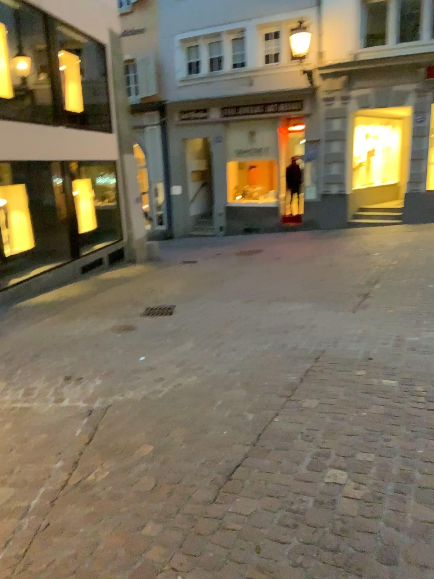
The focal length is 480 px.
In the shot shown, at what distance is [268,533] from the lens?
6.19 feet

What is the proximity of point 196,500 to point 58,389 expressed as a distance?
184cm

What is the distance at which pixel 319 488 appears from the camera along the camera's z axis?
212 cm

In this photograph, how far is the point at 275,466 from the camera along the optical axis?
2.35 metres

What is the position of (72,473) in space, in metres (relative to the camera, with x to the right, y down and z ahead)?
(-0.75, 0.98, 2.49)

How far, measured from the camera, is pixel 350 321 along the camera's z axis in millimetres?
4594

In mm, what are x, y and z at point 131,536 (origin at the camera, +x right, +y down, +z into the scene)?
(-351, 1044, 1987)

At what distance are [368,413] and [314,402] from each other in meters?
0.35

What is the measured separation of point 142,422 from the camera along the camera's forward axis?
298 cm

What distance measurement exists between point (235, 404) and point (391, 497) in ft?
4.13

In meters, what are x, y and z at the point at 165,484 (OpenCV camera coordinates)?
(-0.25, 0.97, 2.32)

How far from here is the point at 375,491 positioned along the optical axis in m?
2.06

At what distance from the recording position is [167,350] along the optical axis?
4363mm

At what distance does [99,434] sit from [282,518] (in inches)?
52.5

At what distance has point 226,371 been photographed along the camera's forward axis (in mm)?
3719

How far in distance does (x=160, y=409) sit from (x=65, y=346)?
1885 millimetres

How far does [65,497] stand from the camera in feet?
7.52
